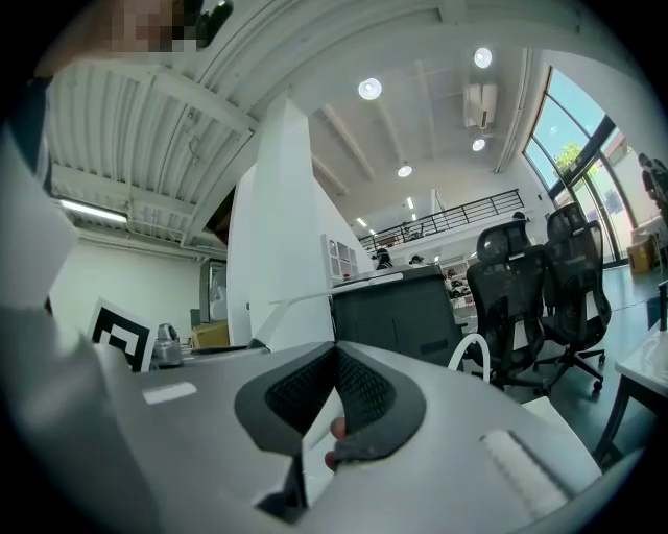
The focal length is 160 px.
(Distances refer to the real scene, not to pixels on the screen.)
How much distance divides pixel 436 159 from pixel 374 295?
259.01 inches

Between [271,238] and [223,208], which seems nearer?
[271,238]

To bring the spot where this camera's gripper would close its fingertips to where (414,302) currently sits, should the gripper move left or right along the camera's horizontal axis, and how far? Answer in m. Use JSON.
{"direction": "right", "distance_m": 0.309}

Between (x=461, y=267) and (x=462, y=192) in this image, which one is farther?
(x=461, y=267)

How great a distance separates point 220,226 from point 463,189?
6958 mm

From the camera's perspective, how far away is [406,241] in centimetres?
537.1

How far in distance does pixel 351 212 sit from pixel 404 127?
11.859 feet

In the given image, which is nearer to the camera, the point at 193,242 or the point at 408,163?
the point at 193,242

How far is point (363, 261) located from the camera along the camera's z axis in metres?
3.46

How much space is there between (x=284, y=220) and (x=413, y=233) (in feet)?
19.12

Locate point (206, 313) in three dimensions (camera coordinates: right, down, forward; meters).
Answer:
(-1.630, 0.631, 1.565)

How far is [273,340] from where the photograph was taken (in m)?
0.43

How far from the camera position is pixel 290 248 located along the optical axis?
20.63 inches

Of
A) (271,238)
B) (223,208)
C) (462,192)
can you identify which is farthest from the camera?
(462,192)

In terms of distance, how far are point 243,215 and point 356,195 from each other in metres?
5.52

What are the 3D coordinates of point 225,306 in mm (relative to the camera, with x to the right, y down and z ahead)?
(-1410, 550, 1705)

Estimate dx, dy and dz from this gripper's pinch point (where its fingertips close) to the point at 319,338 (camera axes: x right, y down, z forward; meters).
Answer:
(-0.057, 0.217, 0.419)

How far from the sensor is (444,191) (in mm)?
4713

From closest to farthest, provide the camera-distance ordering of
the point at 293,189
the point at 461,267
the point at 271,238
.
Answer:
the point at 271,238 → the point at 293,189 → the point at 461,267

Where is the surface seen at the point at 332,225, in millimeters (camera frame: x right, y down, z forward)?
(-90, -616, 2585)

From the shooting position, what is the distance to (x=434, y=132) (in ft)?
11.75

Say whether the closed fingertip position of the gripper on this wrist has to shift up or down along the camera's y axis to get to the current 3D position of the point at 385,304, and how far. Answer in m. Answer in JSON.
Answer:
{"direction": "down", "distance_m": 0.112}

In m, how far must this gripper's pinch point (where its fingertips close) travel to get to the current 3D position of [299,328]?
0.41

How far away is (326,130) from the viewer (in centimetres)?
380.0

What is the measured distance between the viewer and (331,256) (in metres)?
2.09

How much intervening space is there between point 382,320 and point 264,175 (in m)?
0.81

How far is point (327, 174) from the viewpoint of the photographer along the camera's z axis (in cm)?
514.8
